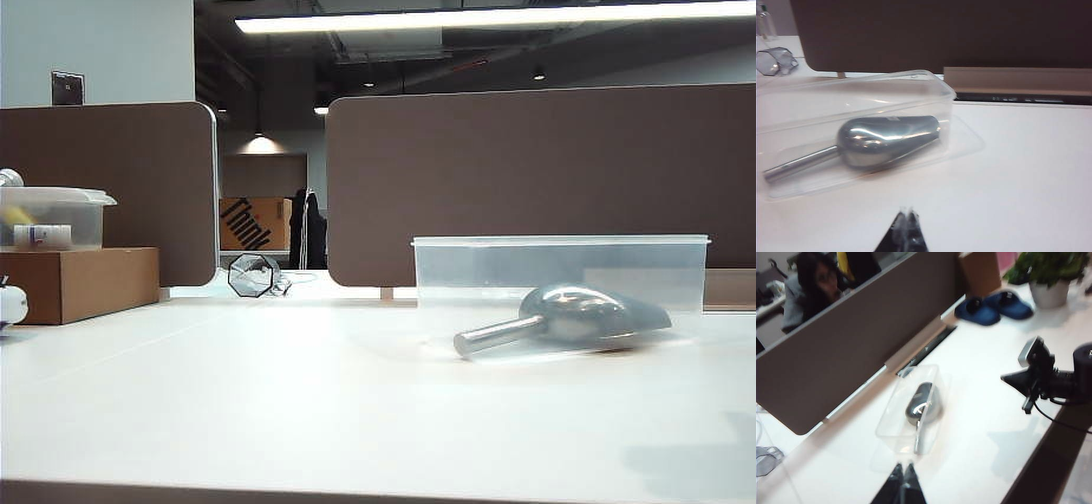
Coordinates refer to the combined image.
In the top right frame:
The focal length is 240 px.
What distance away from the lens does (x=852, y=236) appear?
0.860 ft

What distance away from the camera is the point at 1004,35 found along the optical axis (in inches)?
22.52

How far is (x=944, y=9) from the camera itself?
22.17 inches

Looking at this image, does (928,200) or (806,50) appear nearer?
(928,200)

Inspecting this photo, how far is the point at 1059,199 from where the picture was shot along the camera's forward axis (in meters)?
0.302

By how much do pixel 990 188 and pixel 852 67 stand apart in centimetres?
53.8

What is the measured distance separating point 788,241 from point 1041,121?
459 mm

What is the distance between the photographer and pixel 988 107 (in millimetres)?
543

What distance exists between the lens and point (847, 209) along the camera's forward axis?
0.295 metres

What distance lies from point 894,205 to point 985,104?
346 mm

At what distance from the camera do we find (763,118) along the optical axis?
513 millimetres

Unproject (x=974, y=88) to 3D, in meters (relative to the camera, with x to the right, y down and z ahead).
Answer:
(0.126, -0.097, 0.639)

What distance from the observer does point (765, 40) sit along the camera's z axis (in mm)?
1178

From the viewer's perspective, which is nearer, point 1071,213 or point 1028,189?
point 1071,213

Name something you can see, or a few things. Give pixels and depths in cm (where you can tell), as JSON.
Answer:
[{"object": "scoop", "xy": [887, 138], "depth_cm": 35.4}, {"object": "box wall", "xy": [861, 81]}]

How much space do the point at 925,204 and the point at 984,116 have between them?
26.7 centimetres

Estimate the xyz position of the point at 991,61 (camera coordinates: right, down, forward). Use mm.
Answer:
(164, -162, 611)

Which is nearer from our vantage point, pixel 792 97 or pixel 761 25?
pixel 792 97
